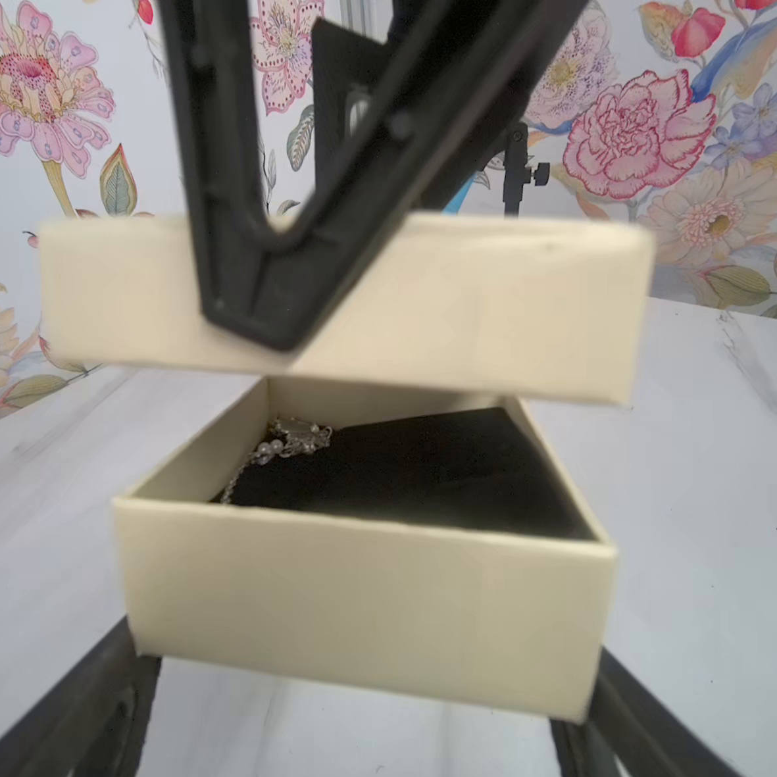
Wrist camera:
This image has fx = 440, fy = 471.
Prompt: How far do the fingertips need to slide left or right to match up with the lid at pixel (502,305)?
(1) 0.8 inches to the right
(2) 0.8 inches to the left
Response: 1

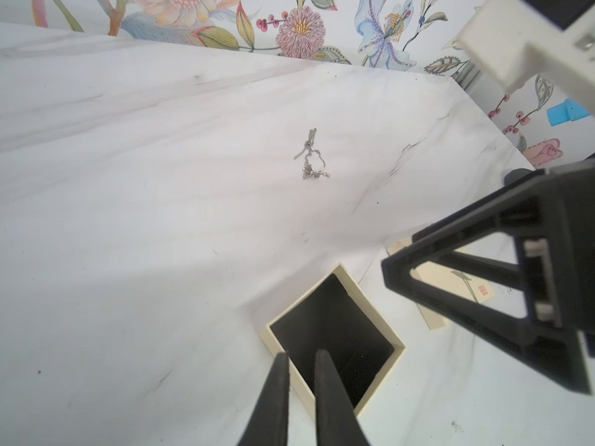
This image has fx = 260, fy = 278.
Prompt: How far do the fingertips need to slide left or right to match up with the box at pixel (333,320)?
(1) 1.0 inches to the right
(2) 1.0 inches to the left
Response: 1

